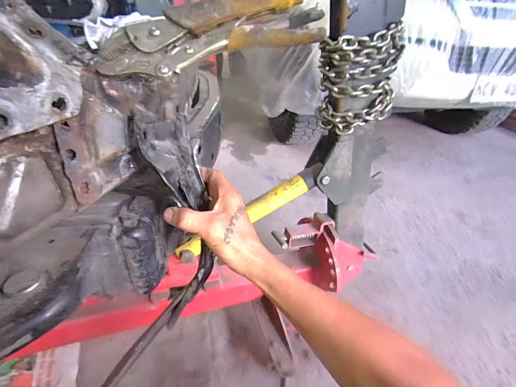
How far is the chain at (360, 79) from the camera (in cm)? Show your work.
Endpoints: (348, 34), (348, 134)
True size ≈ 25.0 cm
Size in pixels = 134 - 34 = 100 px
Focal length ≈ 290 px
Distance from the camera = focal length × true size / size in pixels = 290 × 25.0 / 100 = 72.5 cm
